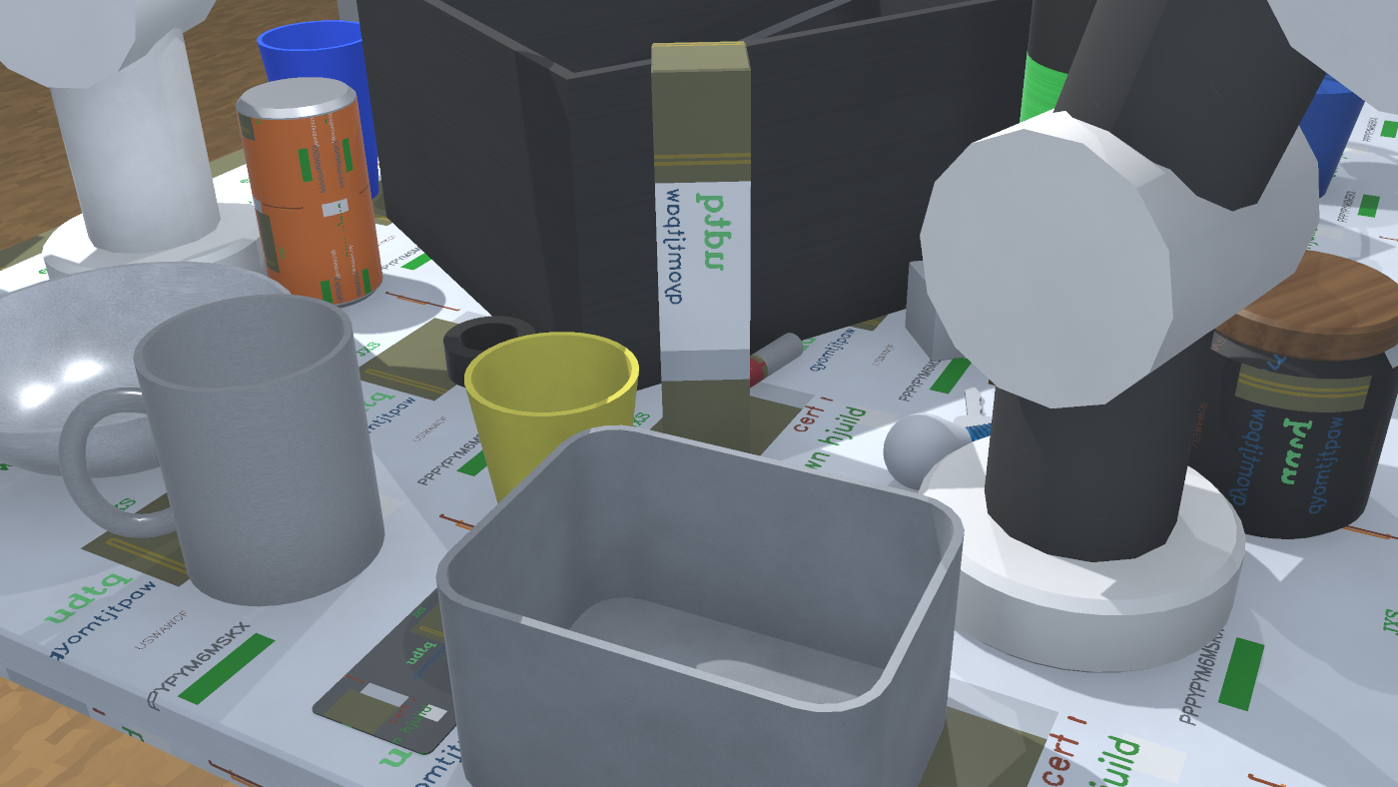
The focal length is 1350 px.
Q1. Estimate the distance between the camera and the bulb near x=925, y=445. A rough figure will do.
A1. Roughly 0.60m

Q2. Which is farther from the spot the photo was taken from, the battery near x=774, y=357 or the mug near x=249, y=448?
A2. The battery

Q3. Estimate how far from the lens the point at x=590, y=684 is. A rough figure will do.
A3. Roughly 0.41m

